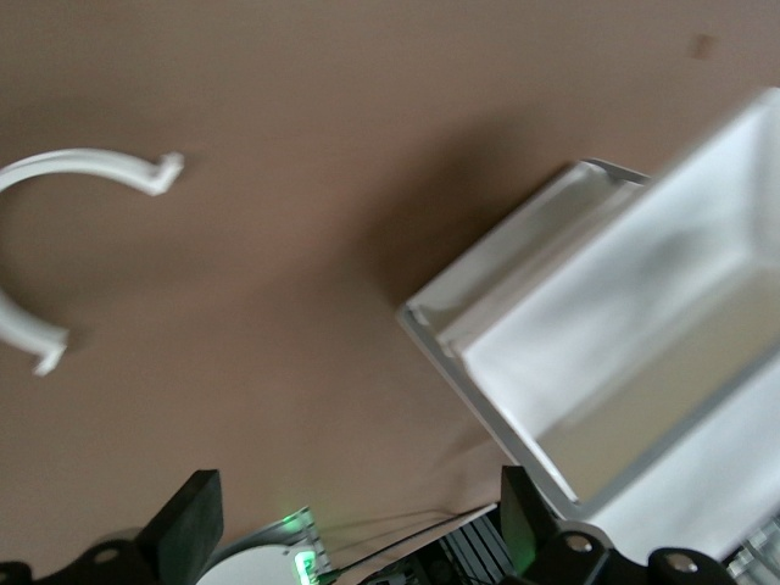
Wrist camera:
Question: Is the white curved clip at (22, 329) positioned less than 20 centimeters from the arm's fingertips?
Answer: No.

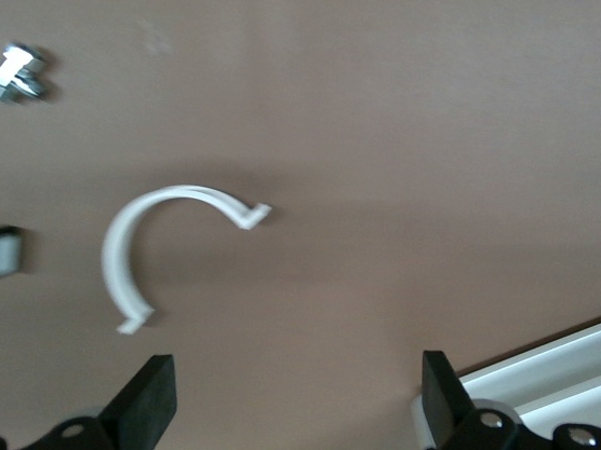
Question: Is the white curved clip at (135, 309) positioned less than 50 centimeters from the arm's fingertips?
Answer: Yes.

